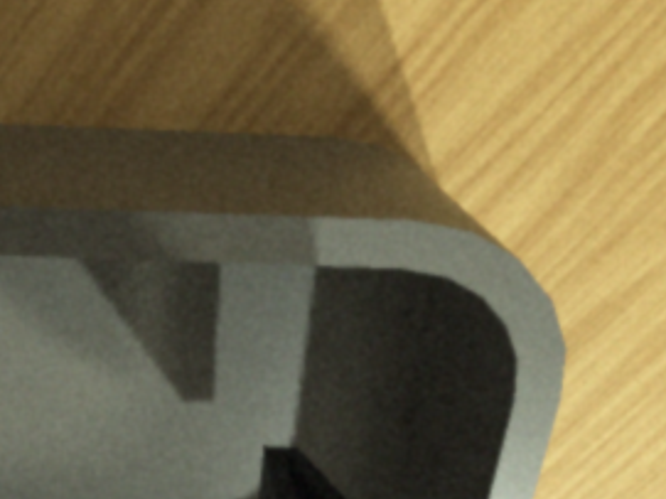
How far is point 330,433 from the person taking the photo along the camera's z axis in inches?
3.98

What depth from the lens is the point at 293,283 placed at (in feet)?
0.30

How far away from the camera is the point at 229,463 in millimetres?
100

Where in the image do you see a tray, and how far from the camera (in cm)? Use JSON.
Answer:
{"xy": [13, 428], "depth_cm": 9.1}

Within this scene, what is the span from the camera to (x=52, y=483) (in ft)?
0.31

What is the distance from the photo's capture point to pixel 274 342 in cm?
9.5

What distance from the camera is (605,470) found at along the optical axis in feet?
0.38
